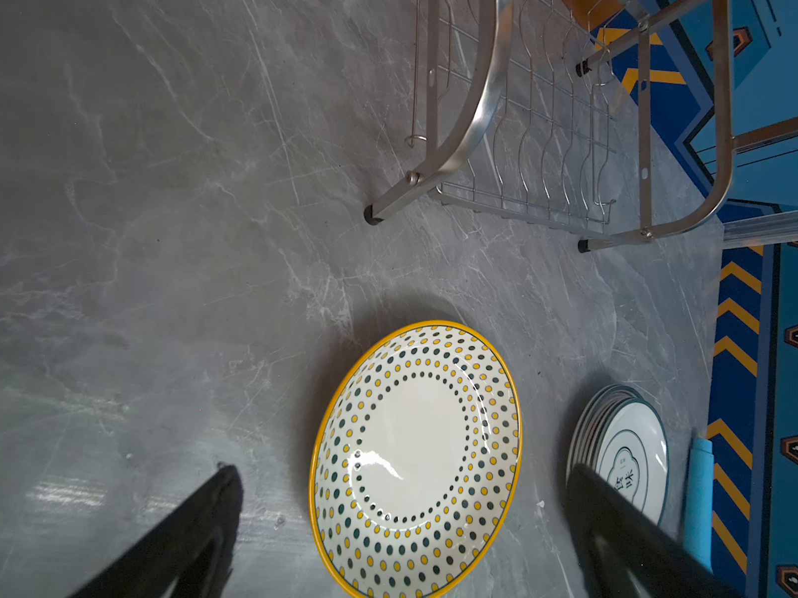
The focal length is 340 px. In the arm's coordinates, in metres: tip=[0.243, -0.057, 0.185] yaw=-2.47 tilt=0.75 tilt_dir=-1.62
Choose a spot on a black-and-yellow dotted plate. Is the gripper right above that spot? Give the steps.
Black-and-yellow dotted plate: pixel (416, 455)
Going straight down, the gripper lands at: (275, 384)
Offset right in the image ≈ 0.118 m
Offset up in the image ≈ -0.068 m
Image right, in the arm's axes = (cos(yaw), sin(yaw)) = (cos(-2.47), sin(-2.47)) = (-0.783, -0.622)
Image up, in the arm's axes = (-sin(yaw), cos(yaw)) = (0.622, -0.783)
Move = offset right × image right + offset up × image up = 0.118 × (-0.783, -0.622) + (-0.068) × (0.622, -0.783) = (-0.135, -0.020) m
New position = tip + move = (0.243, -0.057) + (-0.135, -0.020) = (0.108, -0.077) m
Distance to move = √((-0.135)² + (-0.020)²) = 0.136 m
Lined up (within 0.02 m)? 0.136 ≥ 0.02, so no
